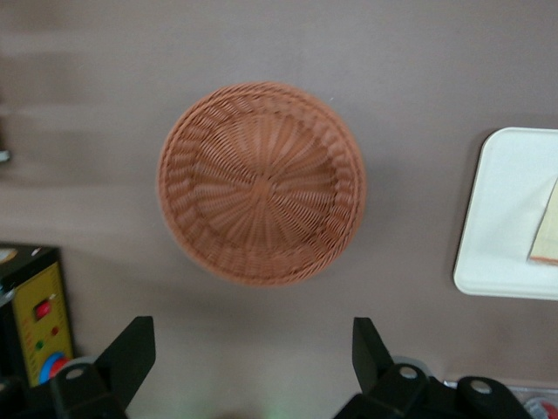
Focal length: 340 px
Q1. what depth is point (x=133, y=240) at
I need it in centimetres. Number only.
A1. 56.9

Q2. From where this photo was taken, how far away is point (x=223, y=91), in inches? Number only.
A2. 17.0

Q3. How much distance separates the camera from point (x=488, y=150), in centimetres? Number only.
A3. 48.7

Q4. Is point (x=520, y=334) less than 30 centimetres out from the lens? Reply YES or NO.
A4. NO

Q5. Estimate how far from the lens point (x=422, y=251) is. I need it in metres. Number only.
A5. 0.544

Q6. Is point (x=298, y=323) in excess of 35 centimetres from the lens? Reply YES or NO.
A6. YES

